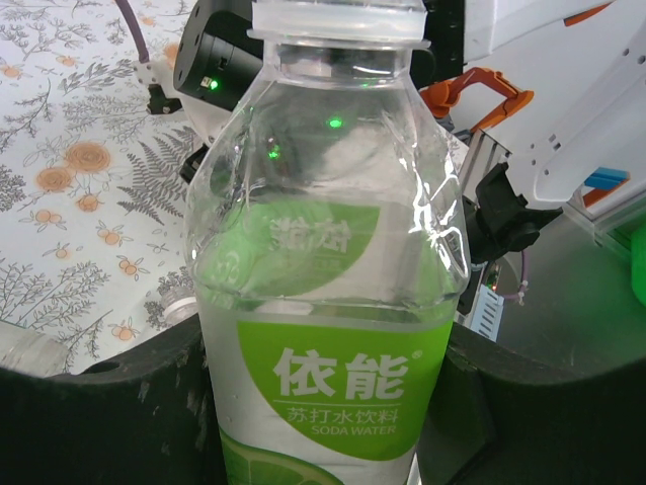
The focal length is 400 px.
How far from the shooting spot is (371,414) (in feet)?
0.26

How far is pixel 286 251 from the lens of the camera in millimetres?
69

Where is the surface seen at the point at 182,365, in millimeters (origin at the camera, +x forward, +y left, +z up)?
(78, 28, -24)

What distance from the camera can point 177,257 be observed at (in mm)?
390

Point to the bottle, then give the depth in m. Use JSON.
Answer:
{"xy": [333, 304], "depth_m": 0.069}

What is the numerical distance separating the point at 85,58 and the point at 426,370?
548 mm

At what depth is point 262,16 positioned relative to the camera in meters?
0.07

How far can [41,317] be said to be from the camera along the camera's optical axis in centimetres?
31.8

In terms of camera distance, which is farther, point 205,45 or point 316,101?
point 205,45

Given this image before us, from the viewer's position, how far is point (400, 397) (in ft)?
0.26

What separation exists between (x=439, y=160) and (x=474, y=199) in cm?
60.2

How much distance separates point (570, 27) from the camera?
595 mm

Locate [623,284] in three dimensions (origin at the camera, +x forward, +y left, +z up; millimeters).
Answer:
(694, -527, -73)

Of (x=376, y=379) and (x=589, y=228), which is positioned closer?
(x=376, y=379)

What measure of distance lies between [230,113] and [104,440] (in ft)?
0.82

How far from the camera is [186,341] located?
0.299ft

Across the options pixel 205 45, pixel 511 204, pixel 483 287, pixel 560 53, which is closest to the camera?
pixel 205 45

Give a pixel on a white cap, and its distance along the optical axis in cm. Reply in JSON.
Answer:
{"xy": [338, 21], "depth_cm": 7.1}

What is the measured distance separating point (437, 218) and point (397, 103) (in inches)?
0.93
